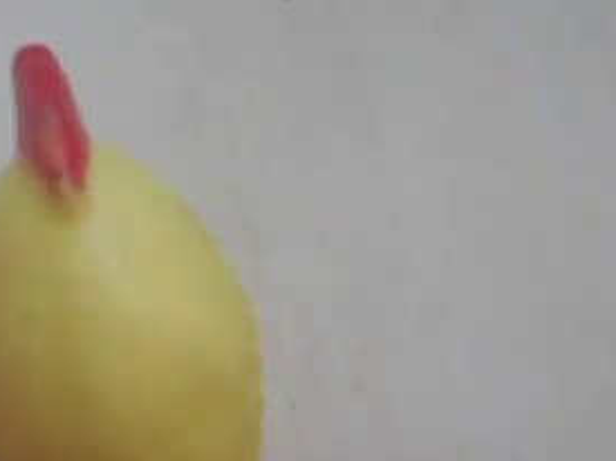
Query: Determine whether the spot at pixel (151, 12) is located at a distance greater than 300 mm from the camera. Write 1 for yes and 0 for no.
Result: 0
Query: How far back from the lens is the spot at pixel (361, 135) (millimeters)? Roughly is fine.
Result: Depth: 224 mm.
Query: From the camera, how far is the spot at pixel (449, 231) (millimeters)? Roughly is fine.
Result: Estimated at 225 mm.
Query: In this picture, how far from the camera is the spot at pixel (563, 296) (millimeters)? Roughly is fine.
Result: Estimated at 234 mm.
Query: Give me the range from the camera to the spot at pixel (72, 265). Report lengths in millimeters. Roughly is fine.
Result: Depth: 116 mm.
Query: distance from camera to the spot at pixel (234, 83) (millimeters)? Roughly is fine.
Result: 213 mm or so.
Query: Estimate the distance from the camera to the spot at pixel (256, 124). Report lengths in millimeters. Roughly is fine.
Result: The camera is 211 mm from the spot at pixel (256, 124).
